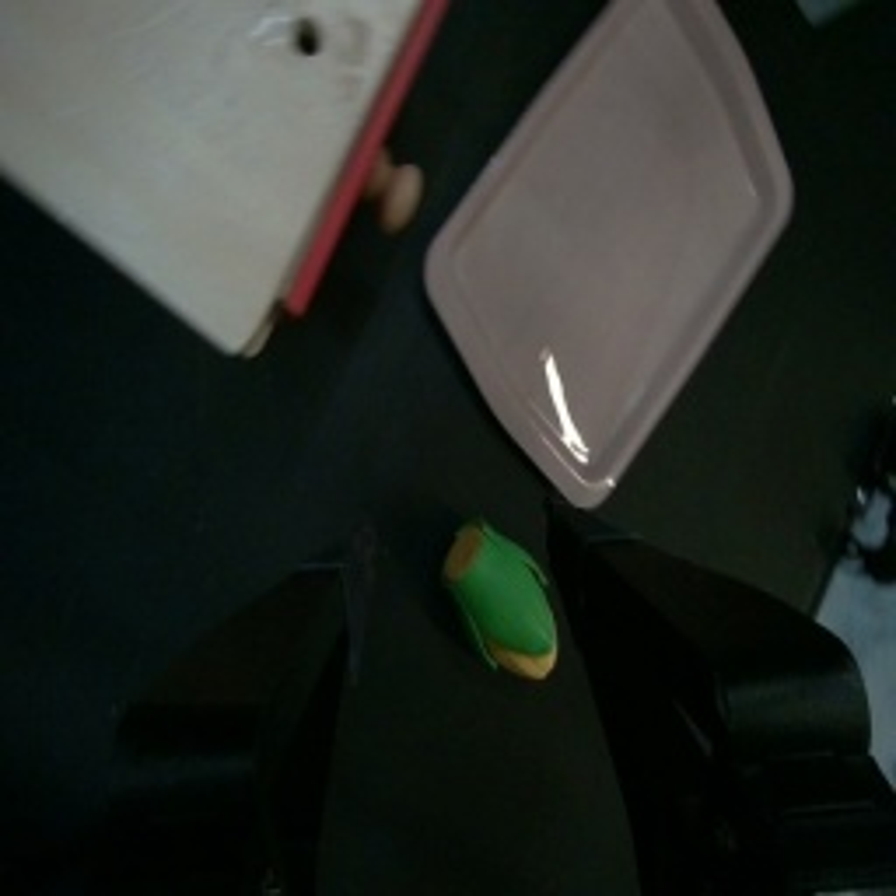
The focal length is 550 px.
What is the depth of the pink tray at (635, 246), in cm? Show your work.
Physical size ≈ 16.0 cm
Edge pixels: (496, 154), (728, 311)
Size in pixels = √((728 - 496)² + (311 - 154)²) = 280 px
Depth = focal length · physical size / size in pixels = 550 · 16.0 / 280 = 31.4 cm
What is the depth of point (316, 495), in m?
0.270
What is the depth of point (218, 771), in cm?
6.9
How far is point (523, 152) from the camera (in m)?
0.282
